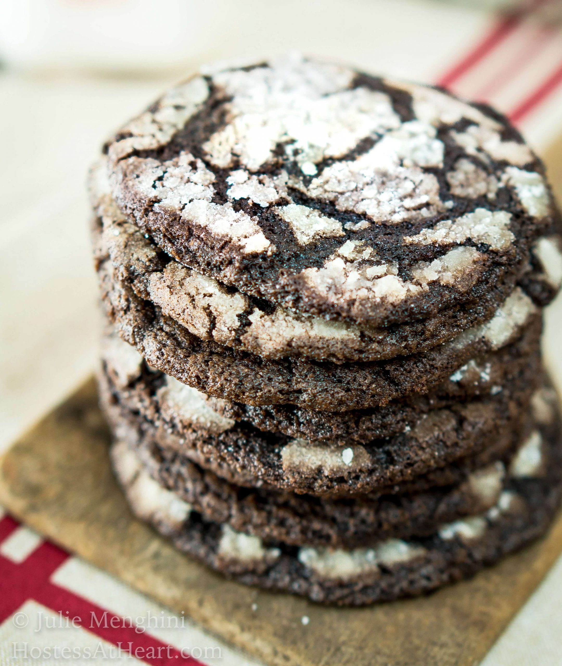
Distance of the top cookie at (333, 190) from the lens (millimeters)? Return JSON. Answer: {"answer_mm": 191}
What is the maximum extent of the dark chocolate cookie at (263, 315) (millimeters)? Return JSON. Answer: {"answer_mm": 72}
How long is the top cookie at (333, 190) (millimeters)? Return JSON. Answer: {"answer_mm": 79}
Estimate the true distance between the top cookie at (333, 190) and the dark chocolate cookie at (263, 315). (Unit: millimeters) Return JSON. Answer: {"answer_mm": 28}
